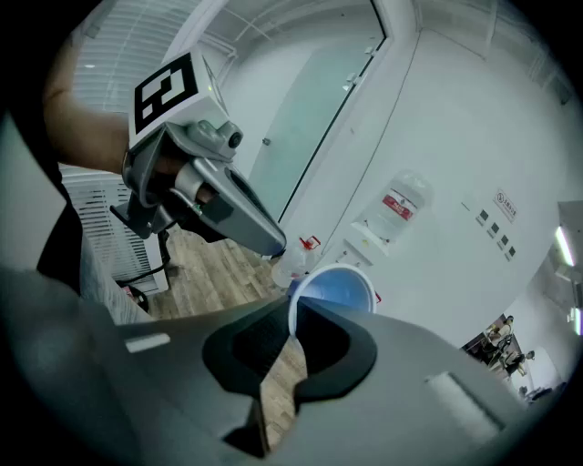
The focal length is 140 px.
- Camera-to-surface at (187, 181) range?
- 0.086 metres
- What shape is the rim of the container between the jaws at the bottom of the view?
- The rim is round.
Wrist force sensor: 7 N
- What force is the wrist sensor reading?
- 7 N
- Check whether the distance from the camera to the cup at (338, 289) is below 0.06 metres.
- no
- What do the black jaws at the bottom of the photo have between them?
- A blue and white cup
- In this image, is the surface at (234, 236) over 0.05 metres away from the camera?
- yes
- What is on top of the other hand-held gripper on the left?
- A white block with a black-and-white square marker is mounted on top of it.
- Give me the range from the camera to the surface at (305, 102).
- 0.983 metres
